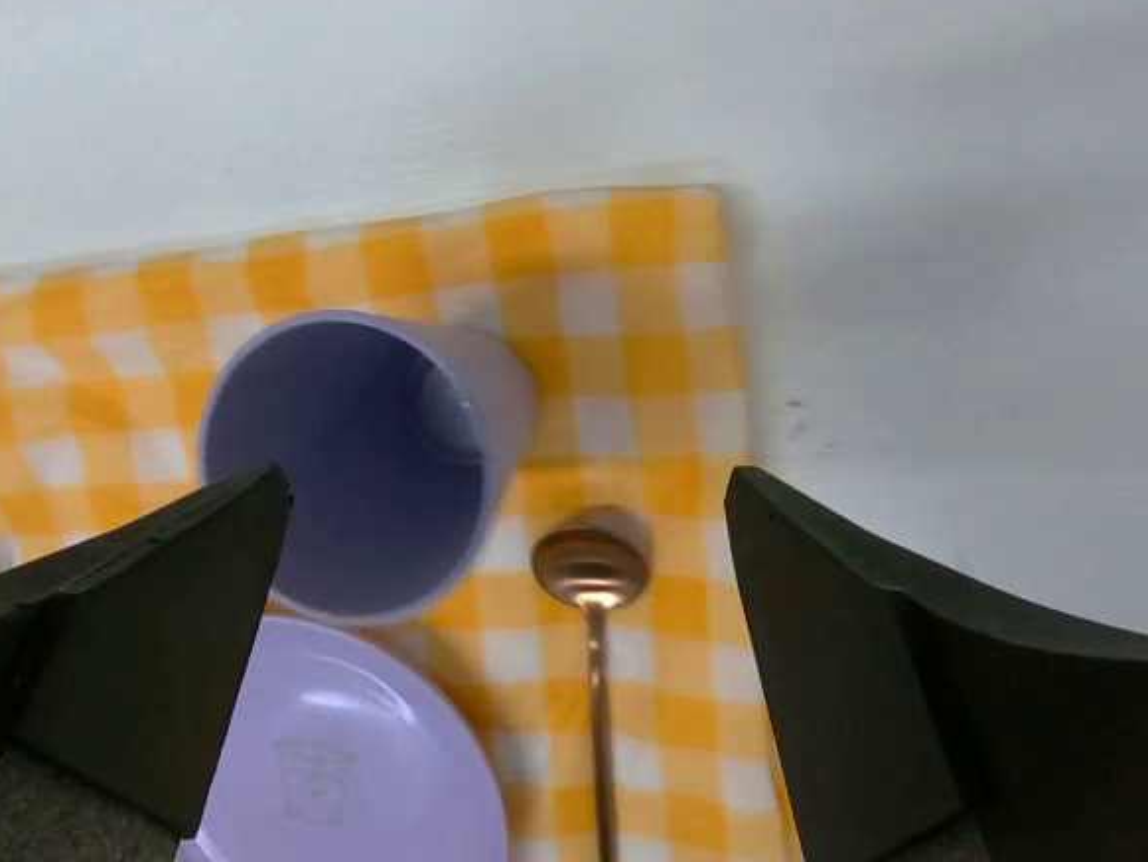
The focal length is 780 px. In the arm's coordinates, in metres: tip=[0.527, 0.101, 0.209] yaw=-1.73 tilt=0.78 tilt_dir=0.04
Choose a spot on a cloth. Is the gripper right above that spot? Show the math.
Cloth: at (46, 397)
Spot straight below the gripper: (604, 387)
Offset right in the image ≈ -0.258 m
Offset up in the image ≈ -0.011 m
Image right, in the arm's axes = (cos(yaw), sin(yaw)) = (cos(-1.73), sin(-1.73)) = (-0.159, -0.987)
Image up, in the arm's axes = (-sin(yaw), cos(yaw)) = (0.987, -0.159)
Move = offset right · image right + offset up · image up = -0.258 · (-0.159, -0.987) + (-0.011) · (0.987, -0.159) = (0.030, 0.256) m
New position = tip + move = (0.527, 0.101) + (0.030, 0.256) = (0.557, 0.357) m
Length of the move = √(0.030² + 0.256²) = 0.258 m
Lined up (within 0.02 m)? 0.258 ≥ 0.02, so no
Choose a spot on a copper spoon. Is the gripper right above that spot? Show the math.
Copper spoon: at (592, 571)
Spot straight below the gripper: (604, 387)
Offset right in the image ≈ -0.002 m
Offset up in the image ≈ -0.074 m
Image right, in the arm's axes = (cos(yaw), sin(yaw)) = (cos(-1.73), sin(-1.73)) = (-0.159, -0.987)
Image up, in the arm's axes = (-sin(yaw), cos(yaw)) = (0.987, -0.159)
Move = offset right · image right + offset up · image up = -0.002 · (-0.159, -0.987) + (-0.074) · (0.987, -0.159) = (-0.073, 0.014) m
New position = tip + move = (0.527, 0.101) + (-0.073, 0.014) = (0.454, 0.115) m
Length of the move = √((-0.073)² + 0.014²) = 0.074 m
Lined up (within 0.02 m)? 0.074 ≥ 0.02, so no
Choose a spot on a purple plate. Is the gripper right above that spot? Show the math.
Purple plate: at (348, 762)
Spot straight below the gripper: (604, 387)
Offset right in the image ≈ -0.119 m
Offset up in the image ≈ -0.183 m
Image right, in the arm's axes = (cos(yaw), sin(yaw)) = (cos(-1.73), sin(-1.73)) = (-0.159, -0.987)
Image up, in the arm's axes = (-sin(yaw), cos(yaw)) = (0.987, -0.159)
Move = offset right · image right + offset up · image up = -0.119 · (-0.159, -0.987) + (-0.183) · (0.987, -0.159) = (-0.162, 0.147) m
New position = tip + move = (0.527, 0.101) + (-0.162, 0.147) = (0.365, 0.248) m
Length of the move = √((-0.162)² + 0.147²) = 0.219 m
Lined up (within 0.02 m)? 0.219 ≥ 0.02, so no
